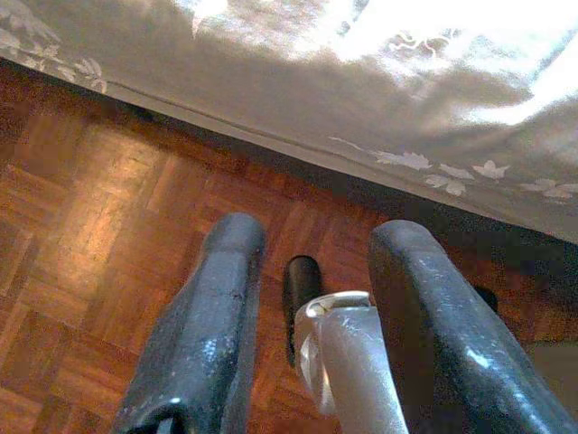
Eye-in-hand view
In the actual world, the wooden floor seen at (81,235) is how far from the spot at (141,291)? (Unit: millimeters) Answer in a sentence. A straight line from the wooden floor seen at (81,235) to the spot at (141,291) would be 156 mm long.
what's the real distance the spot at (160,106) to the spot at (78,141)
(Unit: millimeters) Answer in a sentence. The vector from the spot at (160,106) to the spot at (78,141) has a length of 340 mm.
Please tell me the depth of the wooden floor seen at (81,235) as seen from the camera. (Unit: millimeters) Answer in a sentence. In this image, the depth of the wooden floor seen at (81,235) is roughly 677 mm.
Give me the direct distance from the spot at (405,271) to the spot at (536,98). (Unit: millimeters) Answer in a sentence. A straight line from the spot at (405,271) to the spot at (536,98) would be 236 mm long.
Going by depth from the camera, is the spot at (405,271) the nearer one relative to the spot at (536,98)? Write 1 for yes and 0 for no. 1
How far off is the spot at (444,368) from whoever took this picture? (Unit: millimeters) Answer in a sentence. By my estimate, the spot at (444,368) is 59 mm from the camera.
